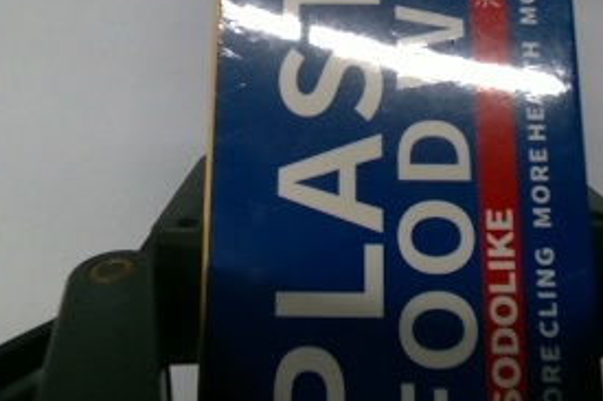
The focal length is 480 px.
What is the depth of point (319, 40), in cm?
6.0
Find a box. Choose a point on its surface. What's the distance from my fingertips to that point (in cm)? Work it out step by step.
Where the fingertips would meet: at (368, 172), depth: about 11.2 cm
Box: at (400, 283), depth: about 5.5 cm
Ahead = object depth - fingertip depth = 5.5 - 11.2 = -5.7 cm
Right of the fingertips: about -0.1 cm
Down from the fingertips: about 1.0 cm
Straight-line distance = sqrt(ahead^2 + right^2 + down^2) = sqrt((-5.7)^2 + (-0.1)^2 + 1.0^2) = 5.8 cm
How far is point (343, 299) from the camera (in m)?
0.055
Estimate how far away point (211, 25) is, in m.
0.123
